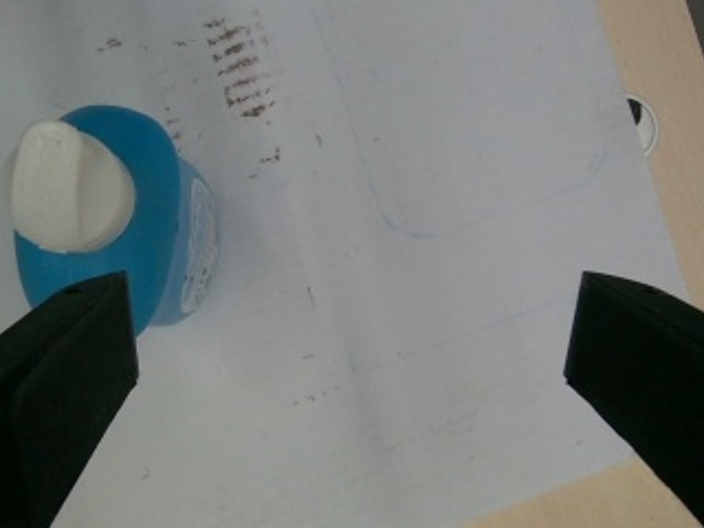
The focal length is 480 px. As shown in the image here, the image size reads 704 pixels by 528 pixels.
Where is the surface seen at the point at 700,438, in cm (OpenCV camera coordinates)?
(5.0, 2.5, 7.3)

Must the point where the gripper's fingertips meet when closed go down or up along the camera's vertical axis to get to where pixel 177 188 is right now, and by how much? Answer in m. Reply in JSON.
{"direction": "up", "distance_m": 0.032}

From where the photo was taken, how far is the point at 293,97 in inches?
12.73

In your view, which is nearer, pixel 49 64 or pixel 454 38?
pixel 49 64

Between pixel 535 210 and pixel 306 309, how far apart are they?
0.177m

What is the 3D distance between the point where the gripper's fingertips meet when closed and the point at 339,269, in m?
0.213

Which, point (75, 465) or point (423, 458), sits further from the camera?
point (423, 458)

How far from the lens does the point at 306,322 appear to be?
0.320 meters

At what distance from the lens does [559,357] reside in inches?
13.86

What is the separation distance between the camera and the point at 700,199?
40.0 cm

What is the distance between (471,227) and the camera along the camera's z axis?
344mm

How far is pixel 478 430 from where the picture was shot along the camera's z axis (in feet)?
1.113

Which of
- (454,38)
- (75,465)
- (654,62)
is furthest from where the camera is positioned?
(654,62)

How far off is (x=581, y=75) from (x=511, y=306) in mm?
177

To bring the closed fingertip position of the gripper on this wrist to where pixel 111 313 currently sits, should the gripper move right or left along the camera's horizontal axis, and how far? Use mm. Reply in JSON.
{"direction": "left", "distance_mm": 41}

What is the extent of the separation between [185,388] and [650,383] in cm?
28.0

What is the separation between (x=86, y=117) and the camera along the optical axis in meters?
0.146

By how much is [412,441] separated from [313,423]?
6.9 centimetres

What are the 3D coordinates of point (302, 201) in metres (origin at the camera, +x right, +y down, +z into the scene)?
(-0.034, -0.042, 0.322)

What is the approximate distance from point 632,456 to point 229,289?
1.011 ft

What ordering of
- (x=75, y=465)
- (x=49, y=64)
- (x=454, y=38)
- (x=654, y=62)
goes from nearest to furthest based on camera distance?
(x=75, y=465)
(x=49, y=64)
(x=454, y=38)
(x=654, y=62)

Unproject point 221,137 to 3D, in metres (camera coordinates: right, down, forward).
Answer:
(-0.088, -0.085, 0.313)

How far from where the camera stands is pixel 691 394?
2.92 inches

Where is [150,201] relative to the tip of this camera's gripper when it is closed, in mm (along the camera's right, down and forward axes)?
(-63, -27, 35)

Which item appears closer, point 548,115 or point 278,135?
point 278,135

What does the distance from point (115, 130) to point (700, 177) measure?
432 mm

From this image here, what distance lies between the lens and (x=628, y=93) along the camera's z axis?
38.8 centimetres
